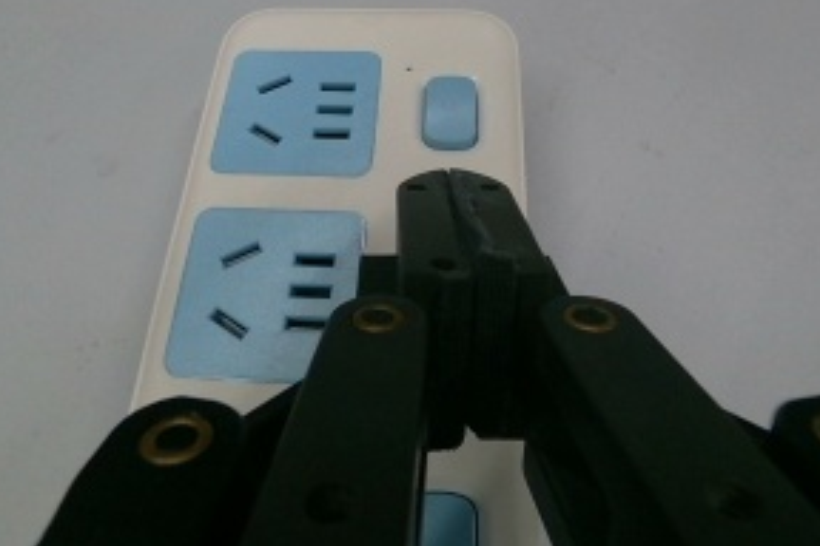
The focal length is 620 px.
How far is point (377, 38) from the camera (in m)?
0.146
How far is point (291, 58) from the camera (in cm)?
14.3
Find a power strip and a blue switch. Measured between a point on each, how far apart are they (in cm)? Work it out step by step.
Power strip: pixel (365, 98), depth ≈ 13.8 cm
Blue switch: pixel (451, 98), depth ≈ 13.5 cm
Offset across the image ≈ 1.9 cm
Depth offset = 13.8 - 13.5 = 0.3 cm
Total distance = sqrt(offset across the image^2 + depth offset^2) = sqrt(1.9^2 + 0.3^2) = 1.9 cm
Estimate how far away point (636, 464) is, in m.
0.054
